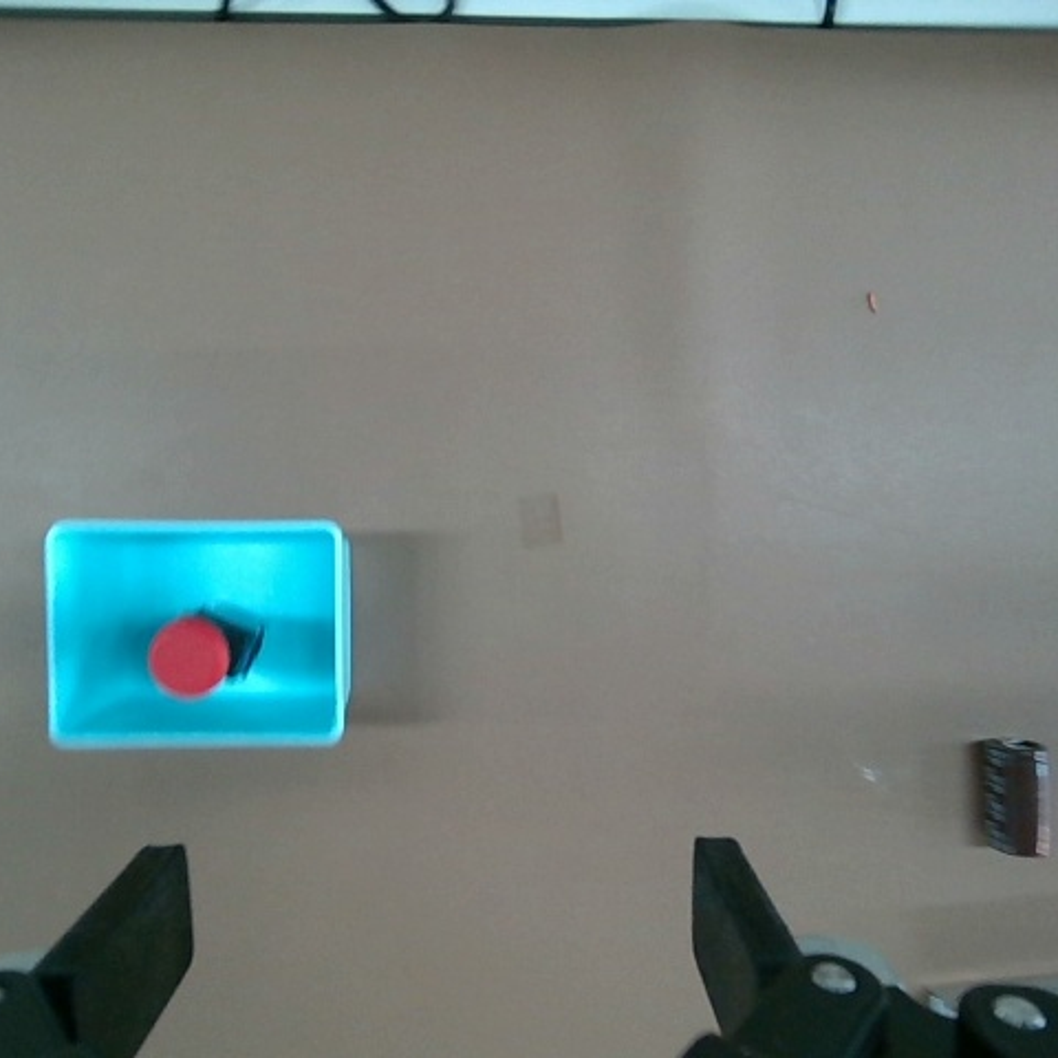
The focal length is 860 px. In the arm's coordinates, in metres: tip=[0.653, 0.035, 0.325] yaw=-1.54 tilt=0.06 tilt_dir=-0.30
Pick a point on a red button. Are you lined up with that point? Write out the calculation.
Red button: at (188, 660)
Spot straight below the gripper: (473, 628)
Gap right in the picture ≈ -0.134 m
Gap up in the picture ≈ -0.002 m
Picture right, in the arm's axes = (cos(yaw), sin(yaw)) = (cos(-1.54), sin(-1.54)) = (0.031, -1.000)
Picture up, in the arm's axes = (-sin(yaw), cos(yaw)) = (1.000, 0.031)
Move = gap right * picture right + gap up * picture up = -0.134 * (0.031, -1.000) + (-0.002) * (1.000, 0.031) = (-0.006, 0.134) m
Goal = tip + move = (0.653, 0.035) + (-0.006, 0.134) = (0.647, 0.169) m
Length of the move = sqrt((-0.006)^2 + 0.134^2) = 0.134 m
Lined up (within 0.02 m)? 0.134 >= 0.02, so no
